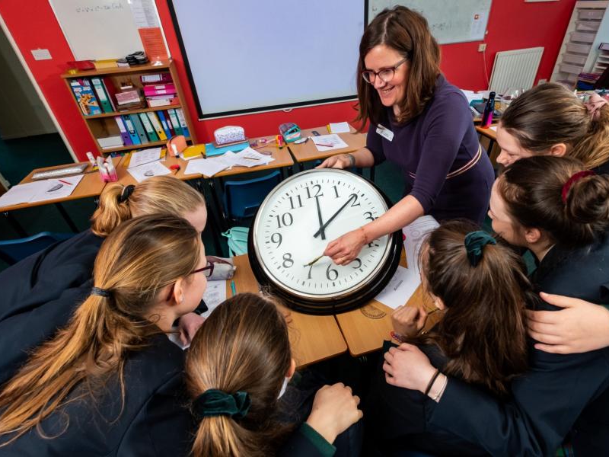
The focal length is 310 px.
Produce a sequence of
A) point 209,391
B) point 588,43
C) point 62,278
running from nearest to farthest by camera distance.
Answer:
point 209,391, point 62,278, point 588,43

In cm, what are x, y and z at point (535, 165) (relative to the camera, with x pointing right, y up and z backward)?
(70, 19, -89)

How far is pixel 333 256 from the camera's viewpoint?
1.07 meters

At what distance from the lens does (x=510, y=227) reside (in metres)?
0.98

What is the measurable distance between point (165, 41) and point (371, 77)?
3309 mm

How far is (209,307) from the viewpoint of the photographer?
1.30m

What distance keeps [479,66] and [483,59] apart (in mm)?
100

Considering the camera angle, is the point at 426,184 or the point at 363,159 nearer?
the point at 426,184

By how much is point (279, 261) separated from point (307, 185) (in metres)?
0.32

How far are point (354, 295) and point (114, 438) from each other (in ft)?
2.44

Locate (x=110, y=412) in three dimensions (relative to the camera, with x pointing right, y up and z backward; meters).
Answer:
(-0.44, -0.42, -0.74)

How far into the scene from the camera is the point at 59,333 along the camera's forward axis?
90 centimetres

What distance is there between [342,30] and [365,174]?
72.5 inches

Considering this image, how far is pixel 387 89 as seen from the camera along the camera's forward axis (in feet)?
4.50

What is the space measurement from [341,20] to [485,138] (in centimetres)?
243

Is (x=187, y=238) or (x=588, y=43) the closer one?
(x=187, y=238)

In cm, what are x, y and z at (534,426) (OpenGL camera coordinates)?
(61, -52, -78)

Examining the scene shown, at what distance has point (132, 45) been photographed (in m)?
3.66

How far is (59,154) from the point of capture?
520 centimetres

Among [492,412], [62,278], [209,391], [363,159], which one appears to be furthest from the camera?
[363,159]

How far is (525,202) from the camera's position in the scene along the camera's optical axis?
0.89 meters

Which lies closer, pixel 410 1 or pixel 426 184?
pixel 426 184

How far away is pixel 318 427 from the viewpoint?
2.99 feet
